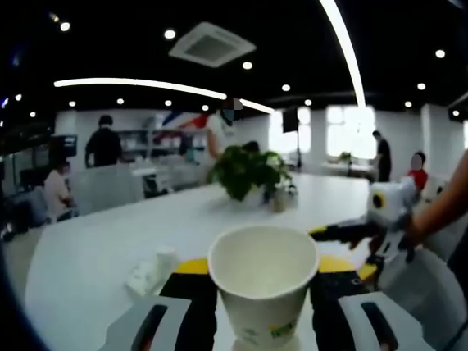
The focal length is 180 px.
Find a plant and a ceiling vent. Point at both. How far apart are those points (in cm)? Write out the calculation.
Plant: at (239, 170), depth ~ 73.0 cm
Ceiling vent: at (209, 45), depth ~ 170.7 cm
Gap in the image plane ~ 186.4 cm
Depth gap = 170.7 - 73.0 = 97.7 cm
Total distance = sqrt(gap in the image plane**2 + depth gap**2) = sqrt(186.4**2 + 97.7**2) = 210.5 cm
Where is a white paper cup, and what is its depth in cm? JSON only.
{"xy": [261, 266], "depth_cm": 10.6}
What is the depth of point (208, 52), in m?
1.877
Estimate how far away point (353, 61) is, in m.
1.963
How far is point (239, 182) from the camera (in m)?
0.766
